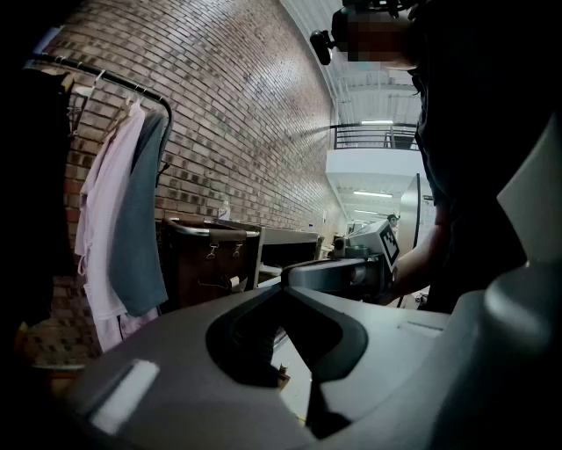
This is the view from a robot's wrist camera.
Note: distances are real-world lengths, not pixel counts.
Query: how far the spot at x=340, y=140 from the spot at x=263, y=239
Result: About 12.3 ft
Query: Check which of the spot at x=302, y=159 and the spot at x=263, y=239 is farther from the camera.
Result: The spot at x=302, y=159
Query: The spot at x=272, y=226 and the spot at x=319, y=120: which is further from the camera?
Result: The spot at x=319, y=120
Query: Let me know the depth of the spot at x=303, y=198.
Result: About 6.8 ft
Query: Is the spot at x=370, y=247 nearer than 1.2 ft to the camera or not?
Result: Yes
